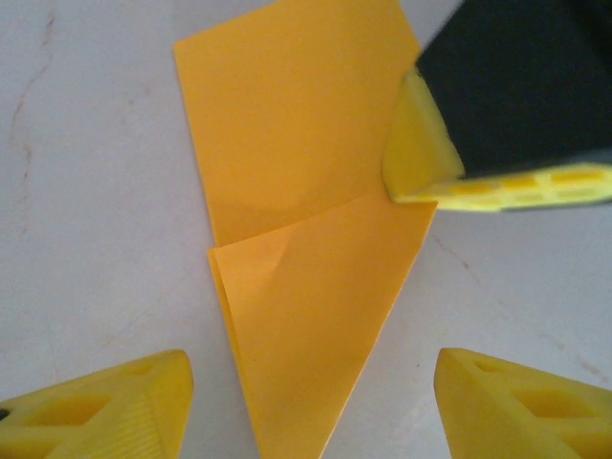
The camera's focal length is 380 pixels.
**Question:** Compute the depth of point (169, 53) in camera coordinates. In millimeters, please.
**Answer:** 172 millimeters.

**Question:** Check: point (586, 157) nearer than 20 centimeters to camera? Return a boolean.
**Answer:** True

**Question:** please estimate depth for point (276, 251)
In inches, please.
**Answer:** 5.6 inches.

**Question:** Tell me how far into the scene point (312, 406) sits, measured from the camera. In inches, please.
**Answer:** 5.0 inches.

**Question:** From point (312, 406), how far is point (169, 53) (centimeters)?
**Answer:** 16.2 centimeters.

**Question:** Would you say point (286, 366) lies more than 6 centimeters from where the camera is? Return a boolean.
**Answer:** True

